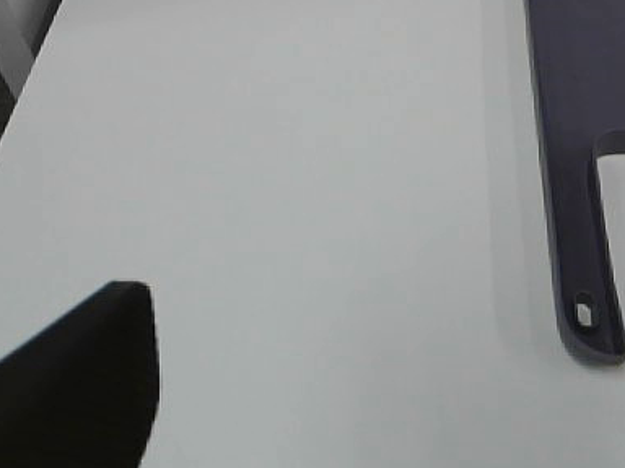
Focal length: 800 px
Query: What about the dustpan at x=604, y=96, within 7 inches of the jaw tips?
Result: No
